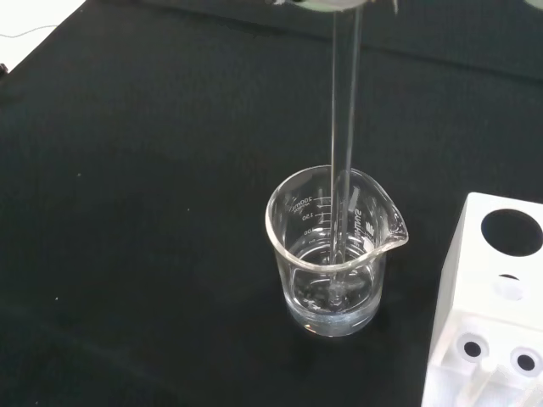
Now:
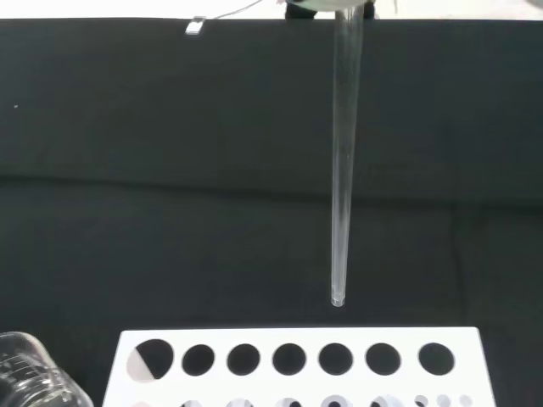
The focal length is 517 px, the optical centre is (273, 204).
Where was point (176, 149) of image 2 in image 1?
[455, 24]
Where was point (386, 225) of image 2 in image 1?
out of view
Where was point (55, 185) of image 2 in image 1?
[316, 43]
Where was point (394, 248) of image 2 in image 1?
out of view
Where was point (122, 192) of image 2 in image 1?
[392, 62]
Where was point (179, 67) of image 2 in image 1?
out of view
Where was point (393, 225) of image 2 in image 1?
out of view
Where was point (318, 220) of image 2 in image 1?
out of view
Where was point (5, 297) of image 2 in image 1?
[269, 147]
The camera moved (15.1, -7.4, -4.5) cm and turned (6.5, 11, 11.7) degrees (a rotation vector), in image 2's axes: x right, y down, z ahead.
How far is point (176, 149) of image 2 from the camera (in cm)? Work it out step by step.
In image 1: (455, 24)
Lens distortion: small
With the camera's turn undone = (455, 24) rotated by (-6.5, -11, -11.7) degrees = (315, 72)
Shift in x = 315 - 176 = 139 px
Pixels from centre = 315 - 273 = 42 px
Depth = (focal length · move right - pixels from centre · move ahead) / shift = (517 · 15.1 - 42 · (-4.5)) / 139 = (7806.7 - (-189)) / 139 = 7995.7 / 139 = 57.5 cm
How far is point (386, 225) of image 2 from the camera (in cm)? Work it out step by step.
In image 1: out of view, so can't triangulate
Estimated depth ≈ 49.5 cm
